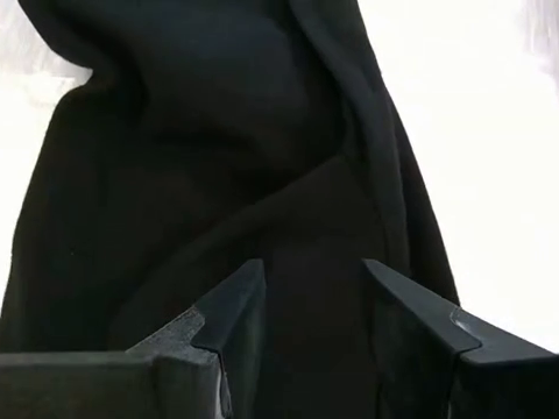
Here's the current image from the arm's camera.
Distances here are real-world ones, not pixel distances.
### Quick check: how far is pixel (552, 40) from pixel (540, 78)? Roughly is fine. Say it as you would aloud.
Three centimetres.

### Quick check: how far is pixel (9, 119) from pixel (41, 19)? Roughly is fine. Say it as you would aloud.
Six centimetres.

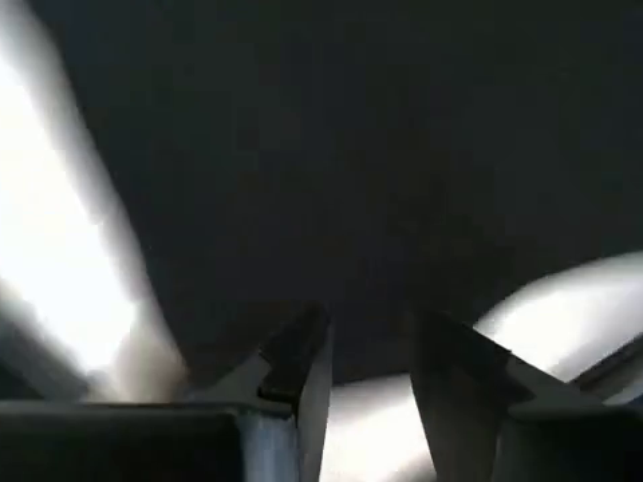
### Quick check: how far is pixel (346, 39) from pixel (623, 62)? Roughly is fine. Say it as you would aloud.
Nine centimetres.

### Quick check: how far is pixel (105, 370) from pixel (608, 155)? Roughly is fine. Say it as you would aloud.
Twenty-one centimetres.

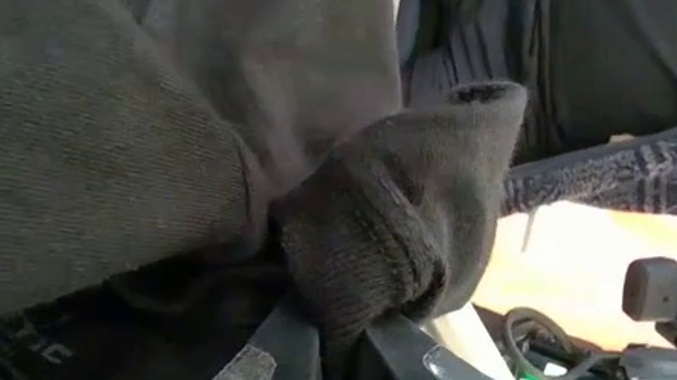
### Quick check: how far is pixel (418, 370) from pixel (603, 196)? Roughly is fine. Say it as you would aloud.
Sixty-nine centimetres.

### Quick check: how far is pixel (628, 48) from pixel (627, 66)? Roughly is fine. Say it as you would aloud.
Two centimetres.

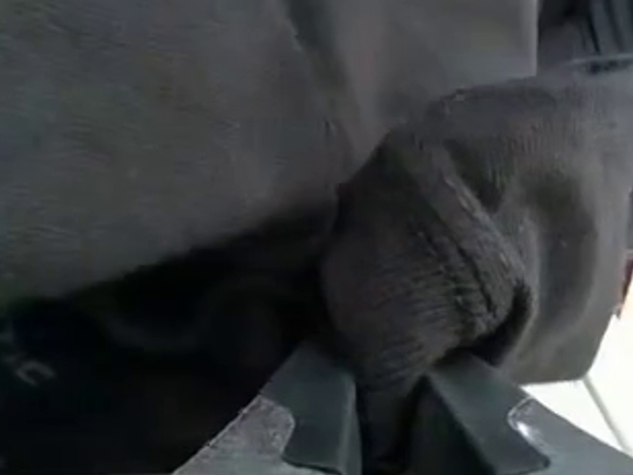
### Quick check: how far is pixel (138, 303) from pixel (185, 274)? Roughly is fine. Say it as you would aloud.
One centimetre.

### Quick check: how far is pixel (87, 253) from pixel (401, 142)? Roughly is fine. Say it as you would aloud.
Five centimetres.

